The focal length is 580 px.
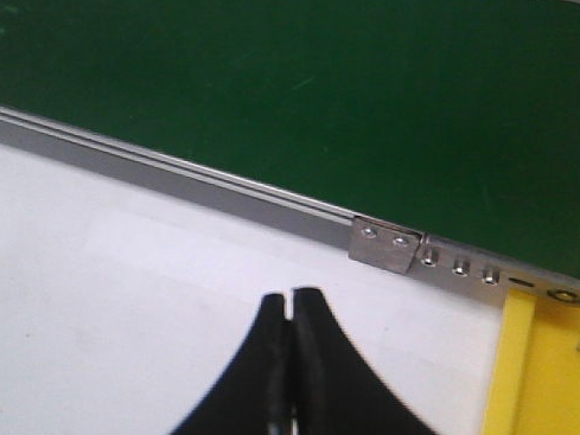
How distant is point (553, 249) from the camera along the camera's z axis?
0.268 meters

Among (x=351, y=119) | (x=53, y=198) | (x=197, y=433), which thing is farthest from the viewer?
(x=53, y=198)

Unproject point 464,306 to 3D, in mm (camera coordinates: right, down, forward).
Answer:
(98, 49, 333)

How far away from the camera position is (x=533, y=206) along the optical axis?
0.903 ft

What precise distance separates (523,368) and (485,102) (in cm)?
13.1

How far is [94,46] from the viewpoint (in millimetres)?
316

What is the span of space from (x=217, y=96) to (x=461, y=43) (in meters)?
0.132

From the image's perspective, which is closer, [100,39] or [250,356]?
[250,356]

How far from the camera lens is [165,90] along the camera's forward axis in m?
0.305

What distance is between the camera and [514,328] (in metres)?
0.296

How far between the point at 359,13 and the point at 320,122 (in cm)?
7.0

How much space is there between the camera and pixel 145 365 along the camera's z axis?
1.085 ft

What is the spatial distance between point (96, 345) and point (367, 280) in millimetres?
157

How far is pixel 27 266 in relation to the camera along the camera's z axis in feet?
1.156

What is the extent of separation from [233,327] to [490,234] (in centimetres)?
15.0

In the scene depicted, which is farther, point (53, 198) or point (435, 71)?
point (53, 198)

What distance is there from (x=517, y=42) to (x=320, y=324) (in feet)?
0.850

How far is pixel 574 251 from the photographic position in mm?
268

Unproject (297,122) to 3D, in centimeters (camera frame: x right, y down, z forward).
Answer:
(0.4, -4.8, 29.6)

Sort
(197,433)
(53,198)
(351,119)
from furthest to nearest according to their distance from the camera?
(53,198) > (351,119) > (197,433)

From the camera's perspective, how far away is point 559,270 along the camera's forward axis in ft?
0.871

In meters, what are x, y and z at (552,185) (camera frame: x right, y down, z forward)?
(0.124, -0.015, 0.278)
